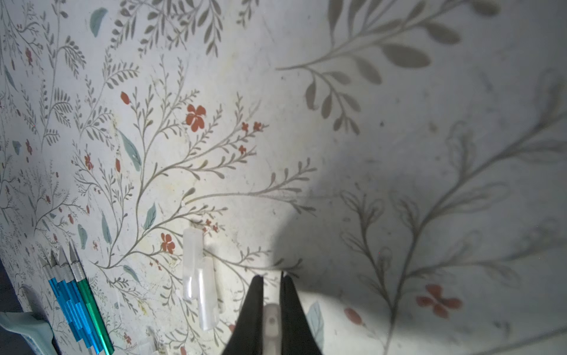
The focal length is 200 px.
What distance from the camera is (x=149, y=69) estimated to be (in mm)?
115

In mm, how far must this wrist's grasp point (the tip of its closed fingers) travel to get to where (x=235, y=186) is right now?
50

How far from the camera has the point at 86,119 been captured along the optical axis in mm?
159

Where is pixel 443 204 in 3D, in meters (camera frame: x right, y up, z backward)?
(0.055, -0.009, -0.065)

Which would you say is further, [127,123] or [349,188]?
[127,123]

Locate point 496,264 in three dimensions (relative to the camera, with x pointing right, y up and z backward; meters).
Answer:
(0.069, -0.026, -0.062)

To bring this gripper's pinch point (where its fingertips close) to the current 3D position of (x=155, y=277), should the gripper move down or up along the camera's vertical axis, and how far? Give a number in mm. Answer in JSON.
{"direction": "down", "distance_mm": 28}

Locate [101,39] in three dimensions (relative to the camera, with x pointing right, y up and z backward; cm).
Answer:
(-11.3, 8.2, -13.0)

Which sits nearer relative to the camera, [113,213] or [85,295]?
[113,213]

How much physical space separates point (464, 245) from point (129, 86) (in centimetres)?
18.1

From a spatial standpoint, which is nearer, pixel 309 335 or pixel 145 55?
pixel 309 335

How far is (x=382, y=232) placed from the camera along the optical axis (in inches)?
2.96

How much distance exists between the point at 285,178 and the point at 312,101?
3.2 cm

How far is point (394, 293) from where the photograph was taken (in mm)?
78

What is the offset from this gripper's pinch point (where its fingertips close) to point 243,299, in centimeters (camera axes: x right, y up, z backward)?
(-1.9, -1.9, -2.3)

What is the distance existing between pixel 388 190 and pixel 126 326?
0.920 ft

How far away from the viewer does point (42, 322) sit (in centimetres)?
38.1

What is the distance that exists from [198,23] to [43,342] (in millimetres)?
601

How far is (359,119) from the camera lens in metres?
0.071

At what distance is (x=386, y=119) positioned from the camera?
0.067 meters

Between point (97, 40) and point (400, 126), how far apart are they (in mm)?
186

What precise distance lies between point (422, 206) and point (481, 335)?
0.148ft

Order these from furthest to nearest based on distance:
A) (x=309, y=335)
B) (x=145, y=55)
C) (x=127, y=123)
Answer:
(x=127, y=123)
(x=145, y=55)
(x=309, y=335)

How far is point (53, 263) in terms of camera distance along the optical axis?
285 millimetres

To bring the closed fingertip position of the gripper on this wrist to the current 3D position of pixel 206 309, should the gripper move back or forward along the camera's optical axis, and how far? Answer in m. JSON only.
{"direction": "forward", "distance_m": 0.031}

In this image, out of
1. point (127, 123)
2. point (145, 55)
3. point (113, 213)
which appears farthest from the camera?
point (113, 213)

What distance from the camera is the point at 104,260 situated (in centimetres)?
20.0
